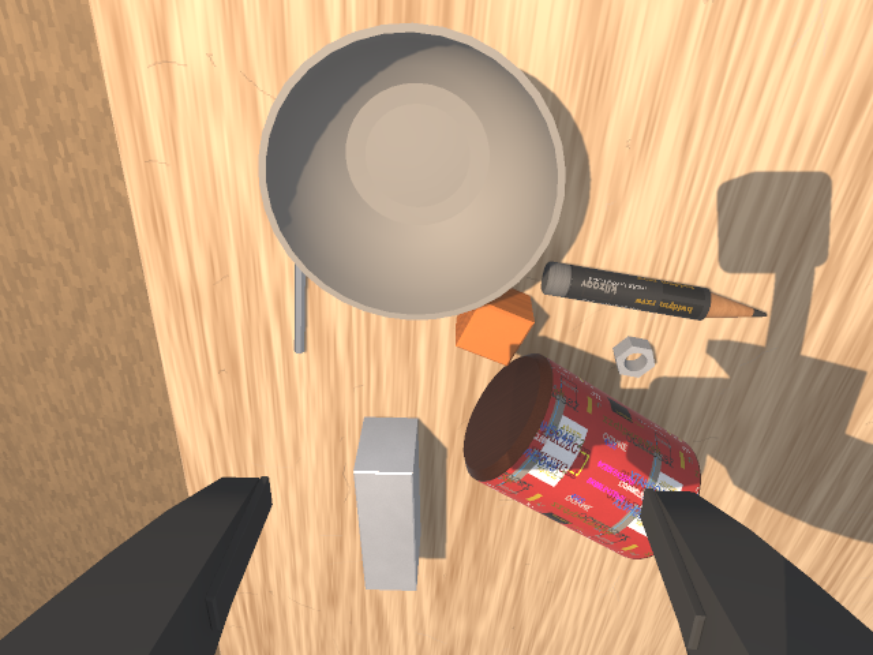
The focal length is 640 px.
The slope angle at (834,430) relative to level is 0°.
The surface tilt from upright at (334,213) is 41°.
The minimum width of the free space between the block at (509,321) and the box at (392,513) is 3in.
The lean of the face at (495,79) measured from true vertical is 30°.
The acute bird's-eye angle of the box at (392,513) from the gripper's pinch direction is 90°.
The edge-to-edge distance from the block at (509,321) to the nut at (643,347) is 2in.
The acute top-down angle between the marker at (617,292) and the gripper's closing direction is 10°.
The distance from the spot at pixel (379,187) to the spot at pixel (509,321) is 4in.
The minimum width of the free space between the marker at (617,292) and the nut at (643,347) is 1in.
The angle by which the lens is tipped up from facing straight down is 33°.
